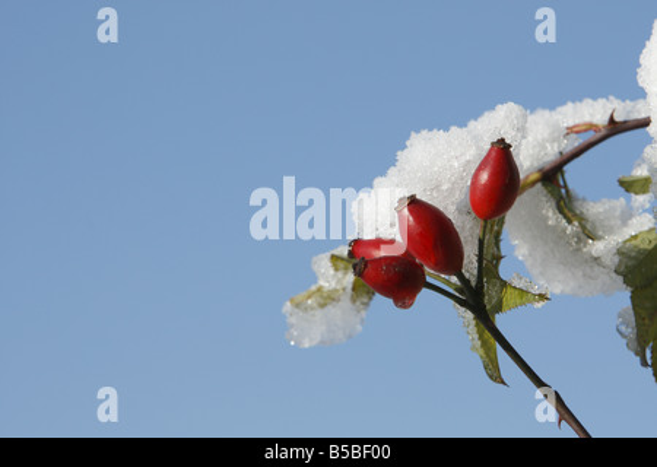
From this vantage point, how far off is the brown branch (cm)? Around 35.2 cm.
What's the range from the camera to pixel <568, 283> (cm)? Around 34.1 cm.
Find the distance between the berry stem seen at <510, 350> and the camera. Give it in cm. Around 30.6 cm.
